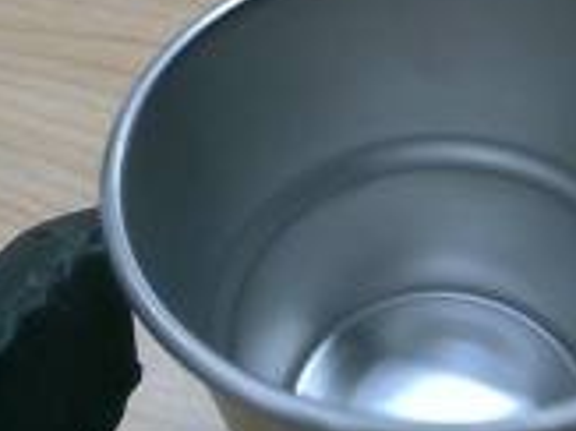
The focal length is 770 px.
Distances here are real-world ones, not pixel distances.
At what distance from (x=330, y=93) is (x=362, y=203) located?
23mm

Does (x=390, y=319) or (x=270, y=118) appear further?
(x=390, y=319)

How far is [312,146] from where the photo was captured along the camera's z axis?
0.374 ft

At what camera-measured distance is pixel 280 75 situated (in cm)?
10.3

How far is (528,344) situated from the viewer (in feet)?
0.427

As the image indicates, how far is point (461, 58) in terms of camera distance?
4.23 inches

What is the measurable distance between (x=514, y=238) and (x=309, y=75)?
4.5cm

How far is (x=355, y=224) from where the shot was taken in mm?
127

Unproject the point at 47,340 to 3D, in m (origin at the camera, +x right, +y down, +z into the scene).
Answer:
(-0.023, 0.012, 0.076)

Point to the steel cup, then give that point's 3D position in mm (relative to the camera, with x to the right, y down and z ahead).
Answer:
(447, 266), at (28, 9, 134)

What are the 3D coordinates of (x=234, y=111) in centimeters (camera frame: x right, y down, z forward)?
(-0.7, -1.3, 10.0)

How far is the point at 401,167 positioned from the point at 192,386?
7.4 cm

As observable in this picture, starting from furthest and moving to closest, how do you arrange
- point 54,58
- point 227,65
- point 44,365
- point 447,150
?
point 54,58, point 447,150, point 227,65, point 44,365

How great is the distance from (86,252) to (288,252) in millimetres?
43

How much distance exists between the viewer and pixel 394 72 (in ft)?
0.361

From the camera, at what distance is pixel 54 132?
22.8cm

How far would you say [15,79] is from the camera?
0.246 m

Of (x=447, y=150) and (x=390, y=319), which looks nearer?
(x=447, y=150)
